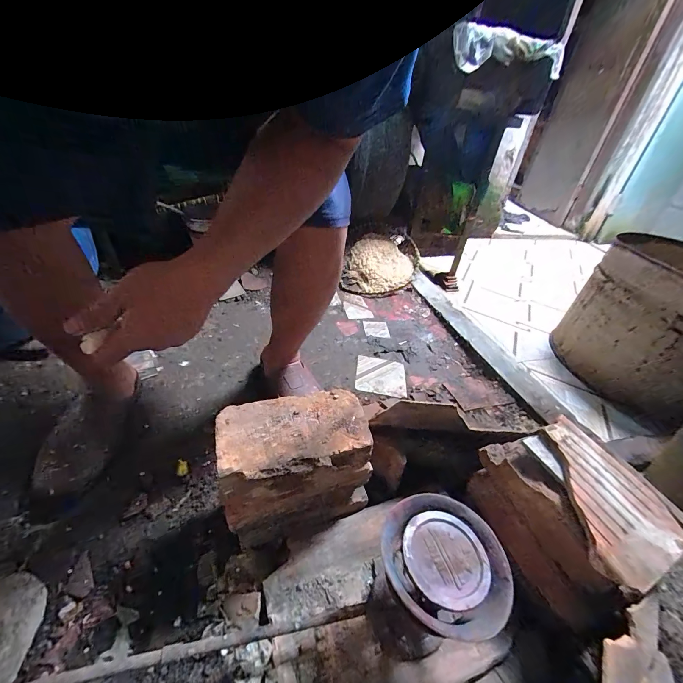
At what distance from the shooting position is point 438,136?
4.043ft

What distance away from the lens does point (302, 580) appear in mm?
432

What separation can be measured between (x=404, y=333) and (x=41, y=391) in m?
0.900

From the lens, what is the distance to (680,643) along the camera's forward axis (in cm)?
39.9

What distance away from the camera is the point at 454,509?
0.383 metres

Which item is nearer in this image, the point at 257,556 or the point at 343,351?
the point at 257,556

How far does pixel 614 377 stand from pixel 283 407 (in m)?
1.133

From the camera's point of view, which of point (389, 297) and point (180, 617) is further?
point (389, 297)

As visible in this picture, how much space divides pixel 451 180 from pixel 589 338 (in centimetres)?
79.5

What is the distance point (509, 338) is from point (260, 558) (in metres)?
1.216

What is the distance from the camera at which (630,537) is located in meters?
0.344

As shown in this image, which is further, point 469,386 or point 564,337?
point 564,337

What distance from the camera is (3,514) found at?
491 mm

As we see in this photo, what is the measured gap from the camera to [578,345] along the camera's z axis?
3.687ft

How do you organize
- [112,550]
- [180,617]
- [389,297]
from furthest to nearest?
1. [389,297]
2. [112,550]
3. [180,617]

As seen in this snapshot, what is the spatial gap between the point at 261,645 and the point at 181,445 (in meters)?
0.348

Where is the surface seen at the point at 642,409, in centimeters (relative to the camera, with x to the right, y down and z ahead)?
(88.9, 20.1, 96.5)

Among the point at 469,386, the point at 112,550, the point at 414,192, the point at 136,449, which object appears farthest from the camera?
the point at 414,192

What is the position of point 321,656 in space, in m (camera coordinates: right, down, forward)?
(-0.023, 0.364, 0.379)

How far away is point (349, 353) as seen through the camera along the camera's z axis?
91.0cm

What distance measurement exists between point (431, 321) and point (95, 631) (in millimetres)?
992

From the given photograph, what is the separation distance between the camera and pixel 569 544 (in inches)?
14.82

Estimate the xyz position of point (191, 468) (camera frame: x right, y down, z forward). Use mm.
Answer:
(-264, 224, 576)
